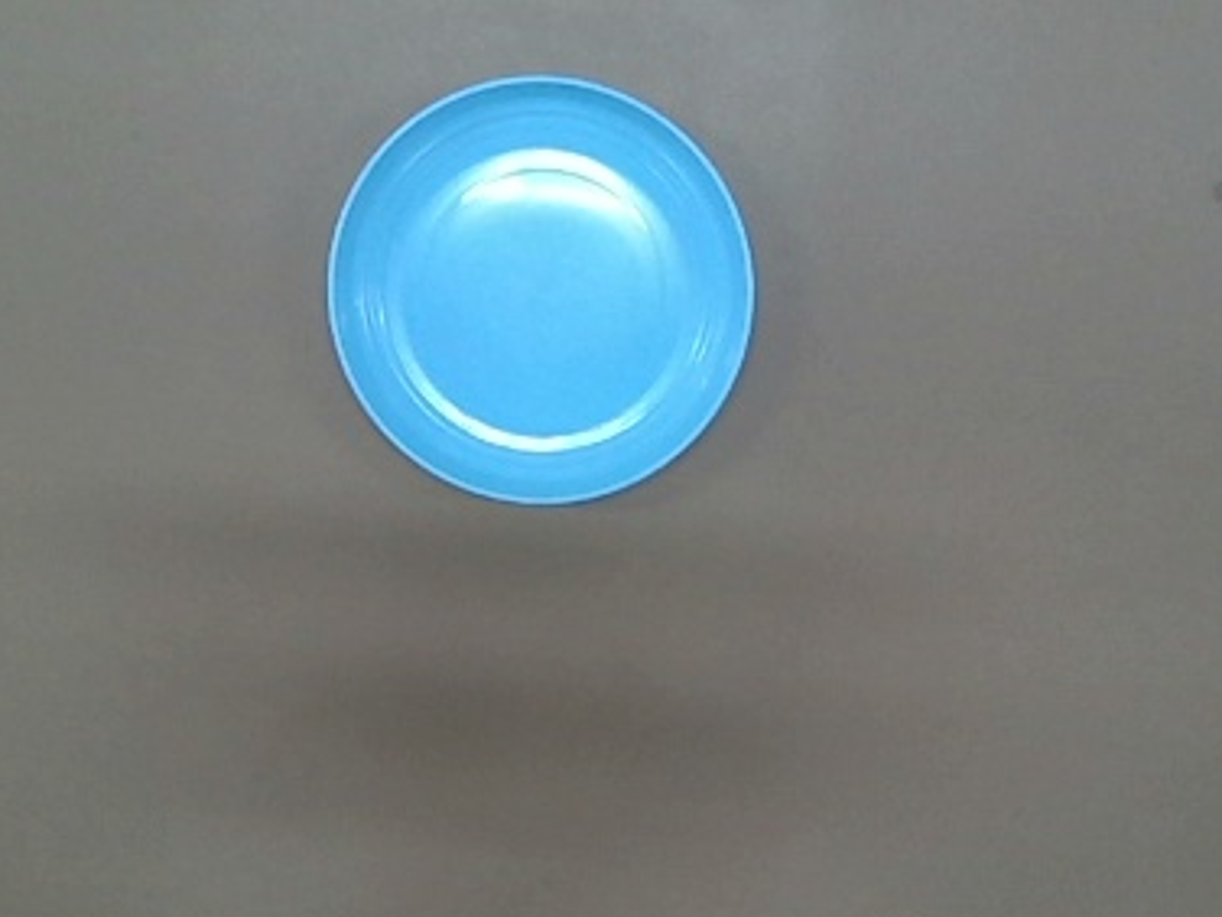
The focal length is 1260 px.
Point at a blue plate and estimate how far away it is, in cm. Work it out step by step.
Position in the image: (541, 291)
Endpoints: (326, 291), (755, 291)
Size in the image = 755 - 326 = 429 px
Real size ~ 19.9 cm
Depth = focal length * real size / size in the image = 1260 * 19.9 / 429 = 58.4 cm
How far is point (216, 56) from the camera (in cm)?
58.8
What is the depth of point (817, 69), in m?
0.594
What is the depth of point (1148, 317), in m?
0.619
